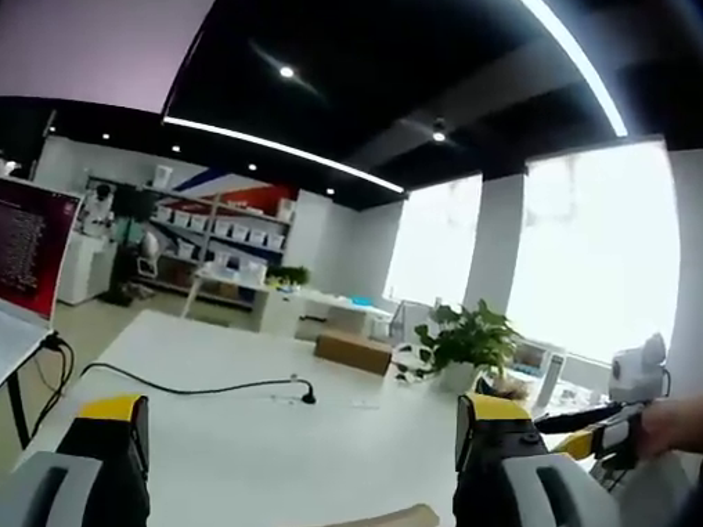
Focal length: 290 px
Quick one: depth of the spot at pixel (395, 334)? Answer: I'd estimate 331.3 centimeters.
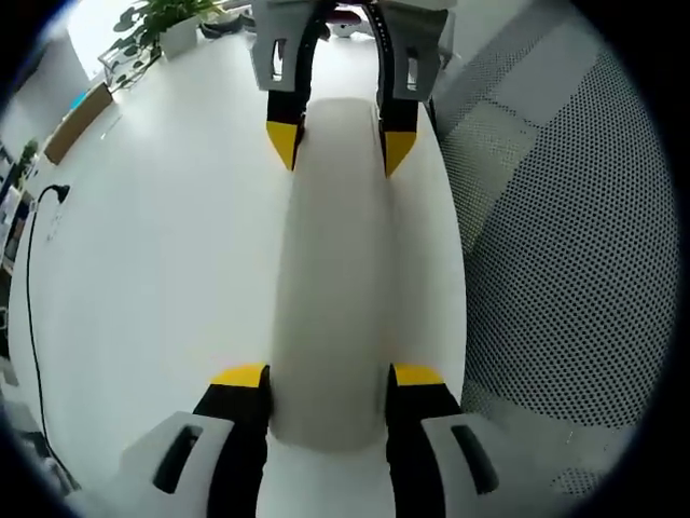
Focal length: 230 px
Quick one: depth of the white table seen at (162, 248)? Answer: I'd estimate 14.4 centimeters.
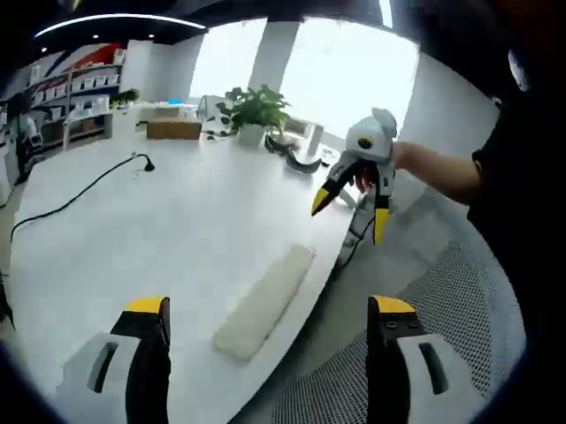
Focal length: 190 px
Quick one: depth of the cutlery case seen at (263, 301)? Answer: I'd estimate 27.3 centimeters.
